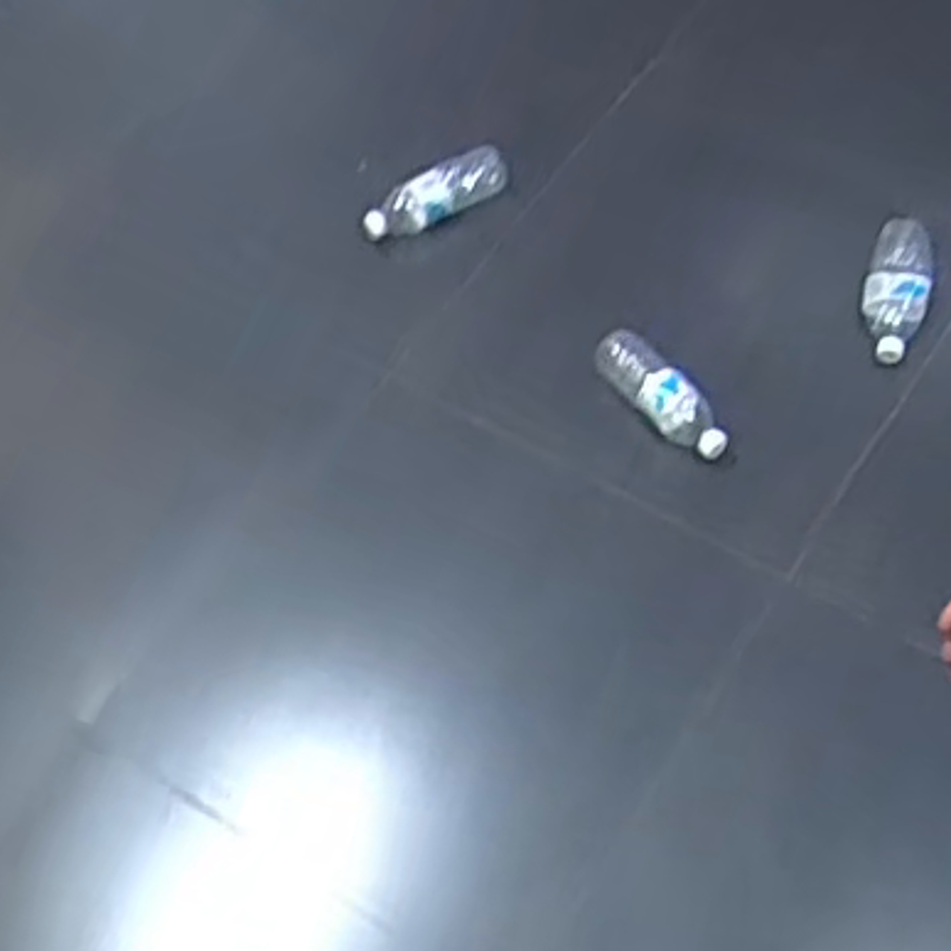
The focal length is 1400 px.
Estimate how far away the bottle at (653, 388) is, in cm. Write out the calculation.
Edge pixels: (603, 337), (723, 457)
Actual size: about 21.1 cm
Size in pixels = sqrt((723 - 603)^2 + (457 - 337)^2) = 170 px
Depth = focal length * actual size / size in pixels = 1400 * 21.1 / 170 = 173.8 cm
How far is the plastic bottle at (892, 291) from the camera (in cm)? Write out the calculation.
Edge pixels: (910, 217), (880, 366)
Actual size: about 19.8 cm
Size in pixels = sqrt((910 - 880)^2 + (366 - 217)^2) = 152 px
Depth = focal length * actual size / size in pixels = 1400 * 19.8 / 152 = 182.4 cm
